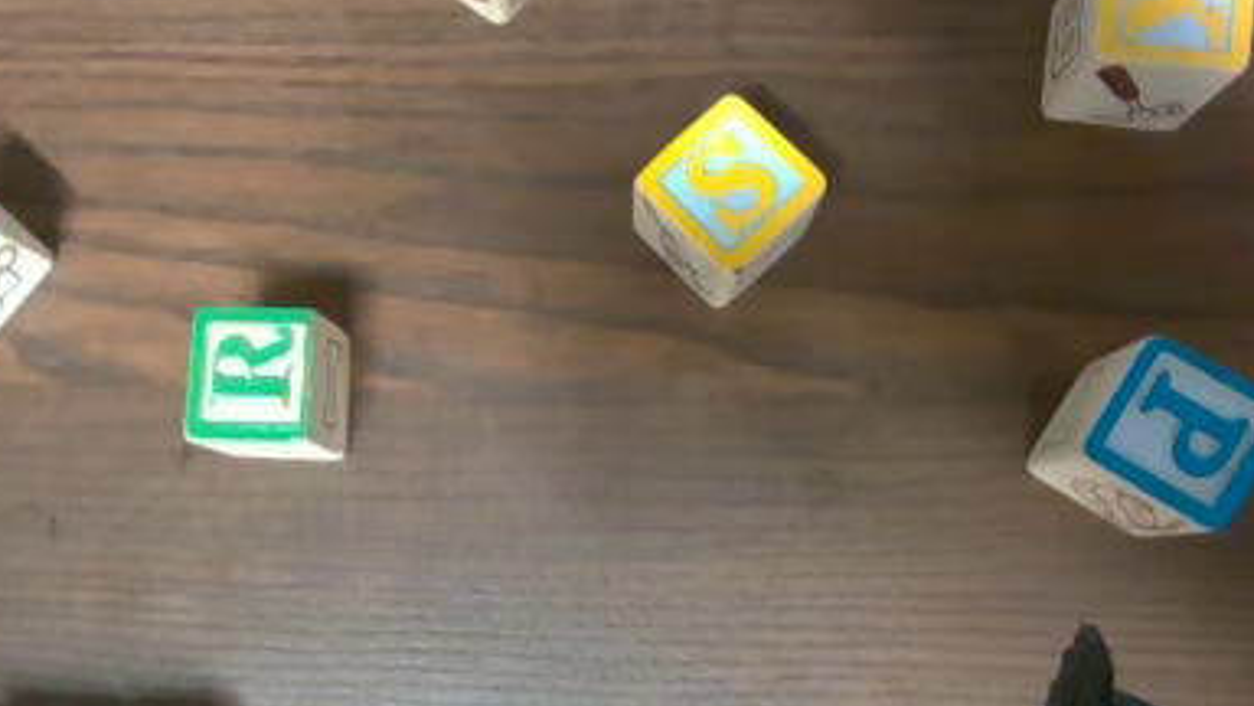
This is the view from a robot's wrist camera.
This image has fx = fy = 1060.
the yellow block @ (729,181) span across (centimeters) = 3.0
